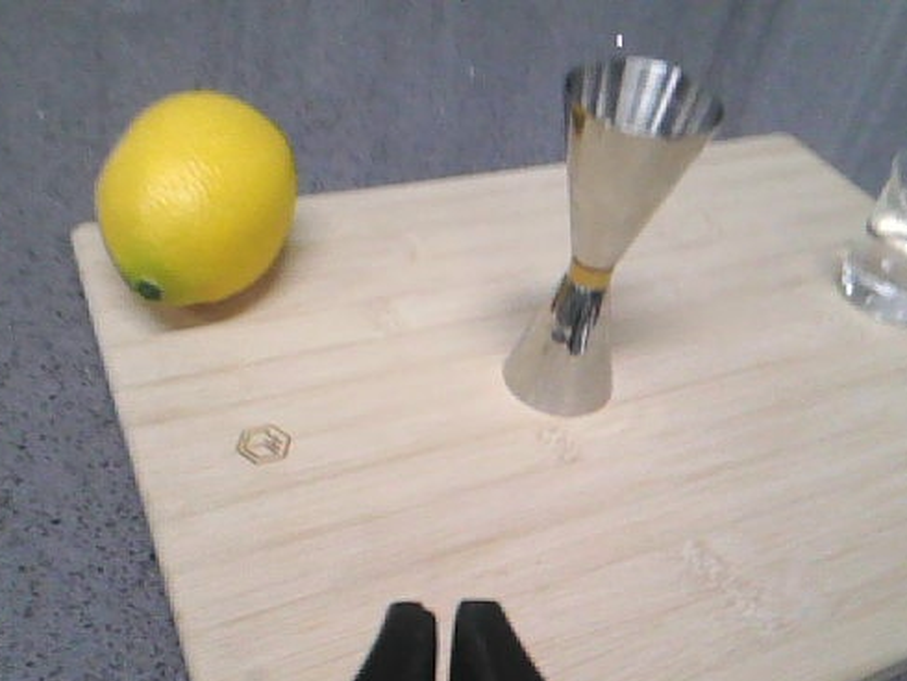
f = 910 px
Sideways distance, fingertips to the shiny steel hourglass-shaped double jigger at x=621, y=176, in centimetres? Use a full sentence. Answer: To be in line with the shiny steel hourglass-shaped double jigger at x=621, y=176, the fingertips should slide 5.2 cm right.
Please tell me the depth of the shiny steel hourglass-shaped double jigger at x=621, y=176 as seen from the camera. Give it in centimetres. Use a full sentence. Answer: The shiny steel hourglass-shaped double jigger at x=621, y=176 is at a depth of 25.7 cm.
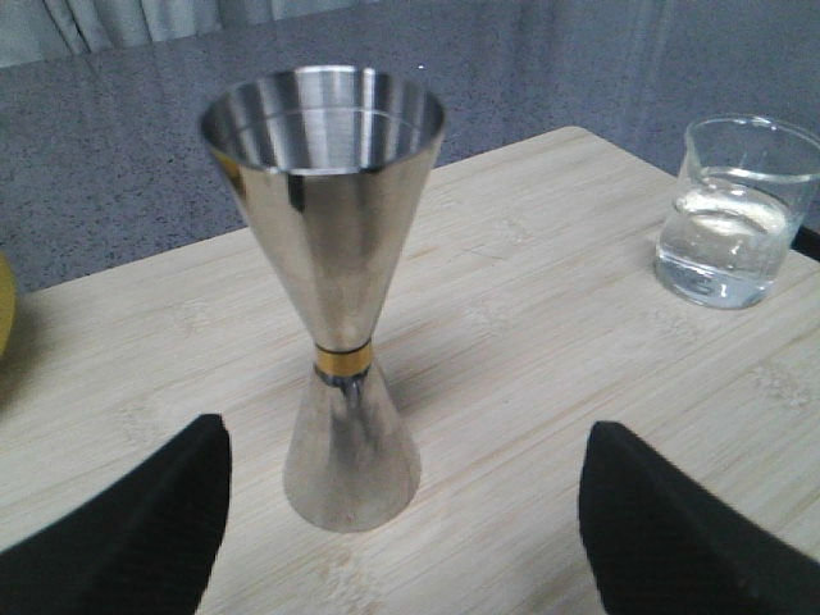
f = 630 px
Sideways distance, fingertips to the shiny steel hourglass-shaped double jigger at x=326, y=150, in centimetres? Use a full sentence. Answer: To be in line with the shiny steel hourglass-shaped double jigger at x=326, y=150, the fingertips should slide 1.7 cm left.
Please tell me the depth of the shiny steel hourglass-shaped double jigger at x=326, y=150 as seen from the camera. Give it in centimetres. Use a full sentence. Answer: The shiny steel hourglass-shaped double jigger at x=326, y=150 is at a depth of 13.8 cm.
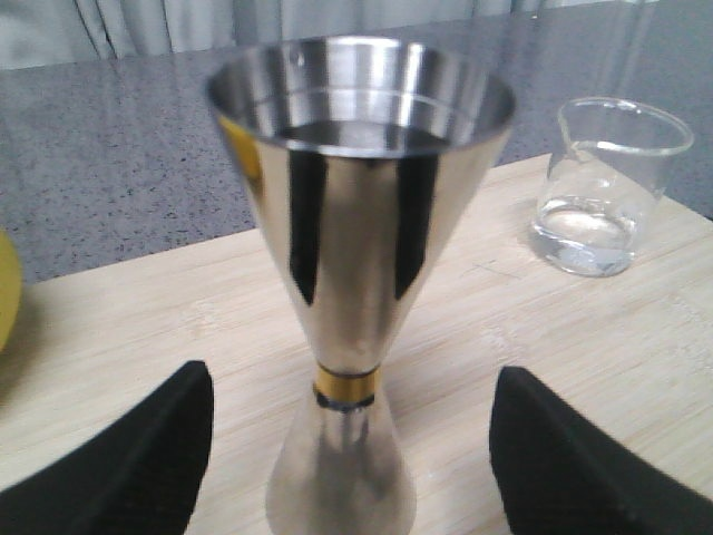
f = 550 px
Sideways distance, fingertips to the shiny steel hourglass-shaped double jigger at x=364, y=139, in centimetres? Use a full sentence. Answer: To be in line with the shiny steel hourglass-shaped double jigger at x=364, y=139, the fingertips should slide 0.2 cm right.
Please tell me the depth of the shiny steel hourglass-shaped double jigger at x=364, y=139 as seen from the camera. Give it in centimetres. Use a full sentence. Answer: The shiny steel hourglass-shaped double jigger at x=364, y=139 is at a depth of 9.6 cm.
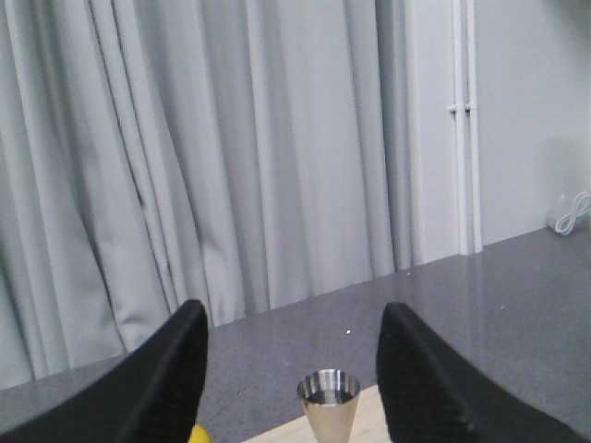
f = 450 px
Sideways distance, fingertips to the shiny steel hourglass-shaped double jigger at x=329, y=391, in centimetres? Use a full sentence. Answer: To be in line with the shiny steel hourglass-shaped double jigger at x=329, y=391, the fingertips should slide 2.8 cm right.
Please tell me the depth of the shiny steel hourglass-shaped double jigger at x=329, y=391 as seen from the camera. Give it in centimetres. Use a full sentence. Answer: The shiny steel hourglass-shaped double jigger at x=329, y=391 is at a depth of 34.3 cm.
